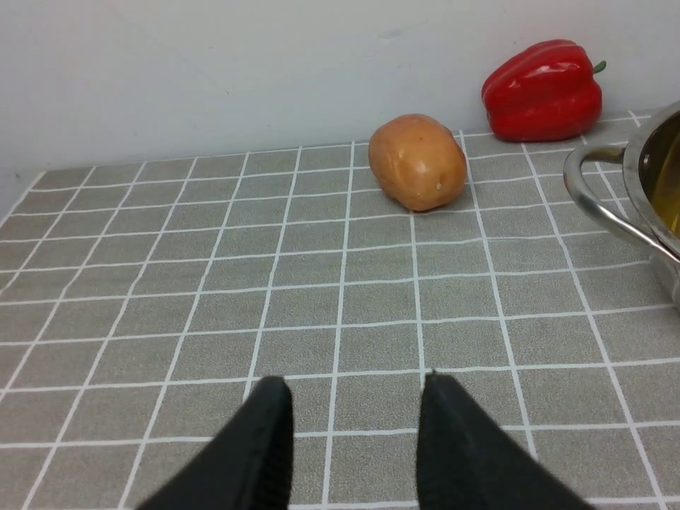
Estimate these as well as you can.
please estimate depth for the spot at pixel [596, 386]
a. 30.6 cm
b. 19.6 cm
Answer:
a.
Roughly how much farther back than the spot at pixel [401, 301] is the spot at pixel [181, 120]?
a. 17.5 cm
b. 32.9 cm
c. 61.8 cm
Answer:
a.
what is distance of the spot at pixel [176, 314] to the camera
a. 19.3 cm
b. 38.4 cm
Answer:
b.
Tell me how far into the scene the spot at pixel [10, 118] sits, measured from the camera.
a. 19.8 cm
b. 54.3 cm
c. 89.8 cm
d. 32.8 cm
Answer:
b.
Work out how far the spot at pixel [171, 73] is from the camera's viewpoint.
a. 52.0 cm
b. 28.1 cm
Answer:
a.
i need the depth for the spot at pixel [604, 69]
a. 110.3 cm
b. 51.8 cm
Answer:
b.
